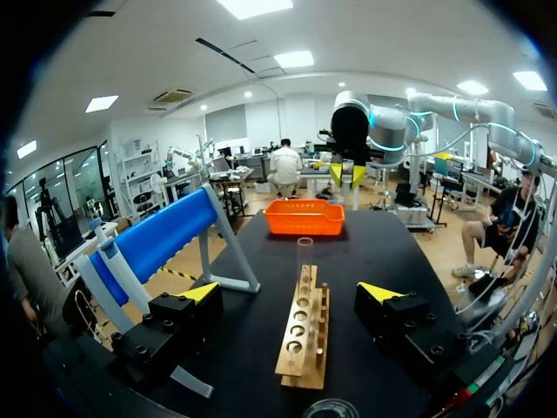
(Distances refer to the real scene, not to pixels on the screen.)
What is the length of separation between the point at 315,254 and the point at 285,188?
293.4 centimetres

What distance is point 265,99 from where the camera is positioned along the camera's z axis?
4.748 metres

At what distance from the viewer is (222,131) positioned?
17.848 feet

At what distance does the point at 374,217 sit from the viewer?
77.7cm

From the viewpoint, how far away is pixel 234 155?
5619 millimetres

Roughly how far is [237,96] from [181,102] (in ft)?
4.843

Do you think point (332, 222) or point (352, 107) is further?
point (332, 222)

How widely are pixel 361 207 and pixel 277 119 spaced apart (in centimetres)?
381.8

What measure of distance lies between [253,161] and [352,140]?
5473 millimetres

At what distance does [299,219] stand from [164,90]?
386.7 centimetres

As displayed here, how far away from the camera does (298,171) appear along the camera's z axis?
10.361ft

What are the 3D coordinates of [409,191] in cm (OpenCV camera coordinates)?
(172.7, -38.4, 219.5)

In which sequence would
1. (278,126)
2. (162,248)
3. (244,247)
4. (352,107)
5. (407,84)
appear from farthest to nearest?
(278,126), (407,84), (244,247), (352,107), (162,248)

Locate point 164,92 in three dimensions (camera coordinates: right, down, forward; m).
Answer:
(-2.485, -2.526, 2.437)

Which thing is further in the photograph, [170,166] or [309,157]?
[309,157]

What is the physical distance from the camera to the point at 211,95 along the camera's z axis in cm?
333.3

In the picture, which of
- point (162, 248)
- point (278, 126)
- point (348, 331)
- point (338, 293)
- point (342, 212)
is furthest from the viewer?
point (278, 126)

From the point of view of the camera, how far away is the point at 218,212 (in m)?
0.358

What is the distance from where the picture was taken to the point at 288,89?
12.789 ft

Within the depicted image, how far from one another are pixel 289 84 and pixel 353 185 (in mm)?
4437

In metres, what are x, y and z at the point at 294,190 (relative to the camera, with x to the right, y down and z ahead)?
(0.138, -0.547, 3.604)

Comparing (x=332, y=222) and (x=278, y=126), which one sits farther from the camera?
(x=278, y=126)

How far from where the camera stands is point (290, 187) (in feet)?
11.186
